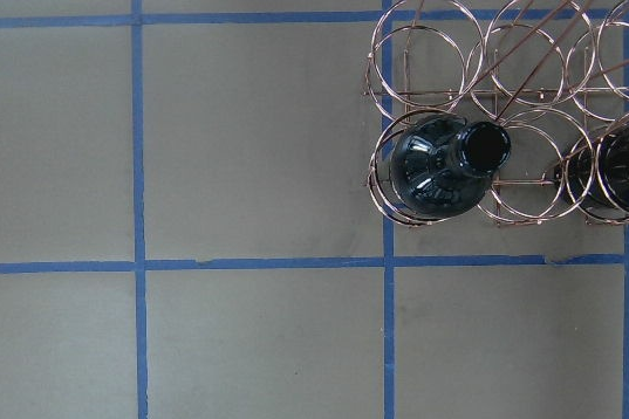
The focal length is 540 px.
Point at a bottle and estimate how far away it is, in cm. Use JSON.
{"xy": [455, 151], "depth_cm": 28.7}
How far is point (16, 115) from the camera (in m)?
0.53
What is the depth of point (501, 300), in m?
0.54
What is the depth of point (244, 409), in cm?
54.0
